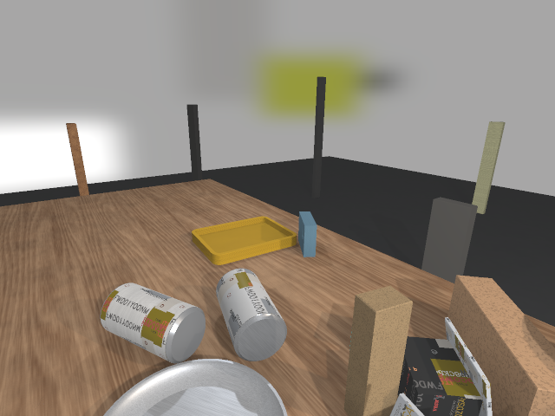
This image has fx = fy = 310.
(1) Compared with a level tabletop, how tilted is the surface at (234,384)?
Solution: roughly 29°
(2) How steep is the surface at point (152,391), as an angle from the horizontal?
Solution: roughly 34°
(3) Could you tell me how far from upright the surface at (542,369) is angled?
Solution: roughly 90°
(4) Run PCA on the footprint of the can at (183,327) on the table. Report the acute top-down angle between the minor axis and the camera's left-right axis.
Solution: roughly 62°
